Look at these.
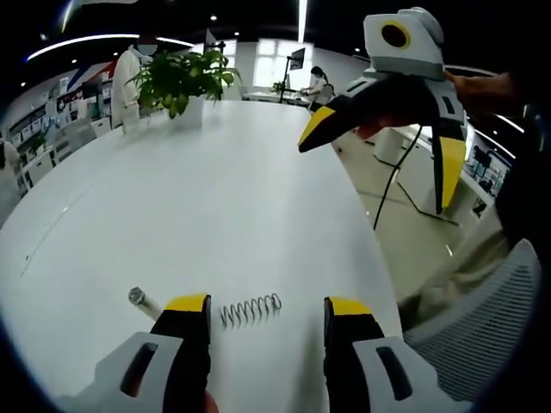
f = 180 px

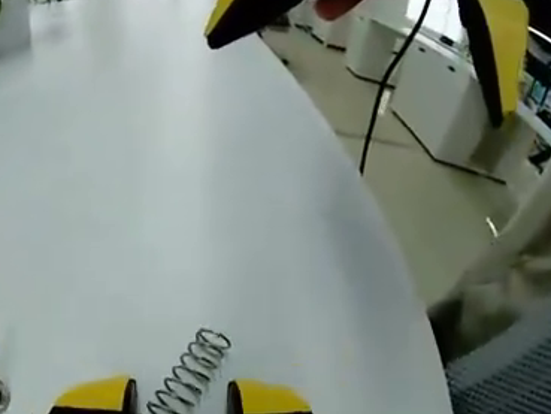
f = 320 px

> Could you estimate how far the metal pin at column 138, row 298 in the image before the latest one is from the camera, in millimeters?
83 millimetres from the camera.
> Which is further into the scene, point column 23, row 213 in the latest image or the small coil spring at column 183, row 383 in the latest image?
Point column 23, row 213 in the latest image, I'd say.
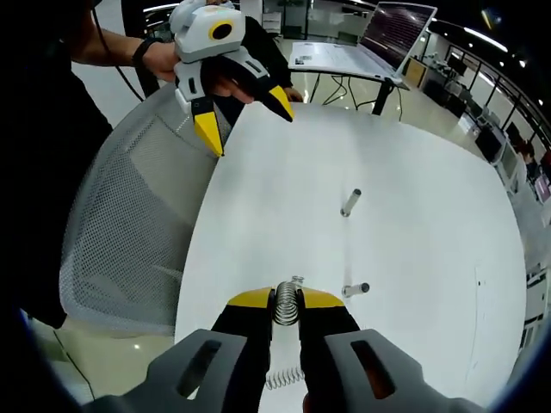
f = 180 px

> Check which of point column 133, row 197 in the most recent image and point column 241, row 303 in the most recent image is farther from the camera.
The more distant is point column 133, row 197 in the most recent image.
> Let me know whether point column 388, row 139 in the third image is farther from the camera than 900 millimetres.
No
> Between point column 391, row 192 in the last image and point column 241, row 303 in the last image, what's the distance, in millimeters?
I get 321 millimetres.
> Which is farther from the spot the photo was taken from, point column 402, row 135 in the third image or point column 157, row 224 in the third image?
point column 402, row 135 in the third image
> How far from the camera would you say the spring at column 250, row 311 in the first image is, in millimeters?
That's 142 millimetres.
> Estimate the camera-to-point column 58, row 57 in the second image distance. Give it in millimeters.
Roughly 372 millimetres.
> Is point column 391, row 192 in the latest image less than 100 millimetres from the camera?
No
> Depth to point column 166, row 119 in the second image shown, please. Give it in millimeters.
Around 259 millimetres.
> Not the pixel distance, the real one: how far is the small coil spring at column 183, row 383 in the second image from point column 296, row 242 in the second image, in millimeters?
That's roughly 103 millimetres.
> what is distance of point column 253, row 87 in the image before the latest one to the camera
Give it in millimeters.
Around 355 millimetres.
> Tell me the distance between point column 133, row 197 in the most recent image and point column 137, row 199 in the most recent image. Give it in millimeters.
That's roughly 7 millimetres.
